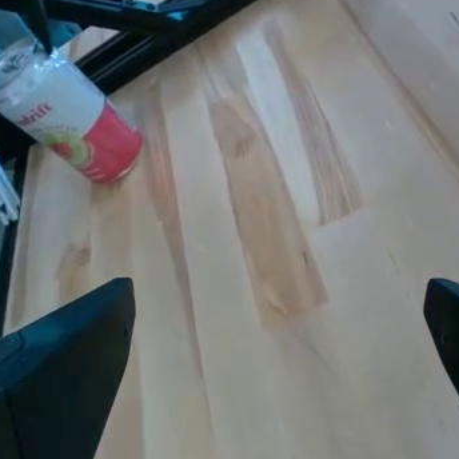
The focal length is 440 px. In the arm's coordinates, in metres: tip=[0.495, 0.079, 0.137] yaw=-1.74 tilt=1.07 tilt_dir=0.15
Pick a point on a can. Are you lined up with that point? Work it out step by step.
Can: pixel (43, 95)
Going straight down, the gripper lands at: (413, 414)
Offset right in the picture ≈ -0.191 m
Offset up in the picture ≈ 0.215 m
Picture right, in the arm's axes = (cos(yaw), sin(yaw)) = (cos(-1.74), sin(-1.74)) = (-0.168, -0.986)
Picture up, in the arm's axes = (-sin(yaw), cos(yaw)) = (0.986, -0.168)
Move = offset right × picture right + offset up × picture up = -0.191 × (-0.168, -0.986) + 0.215 × (0.986, -0.168) = (0.244, 0.152) m
Target = tip + move = (0.495, 0.079) + (0.244, 0.152) = (0.739, 0.231) m
Length of the move = √(0.244² + 0.152²) = 0.287 m
Lined up (within 0.02 m)? 0.287 ≥ 0.02, so no
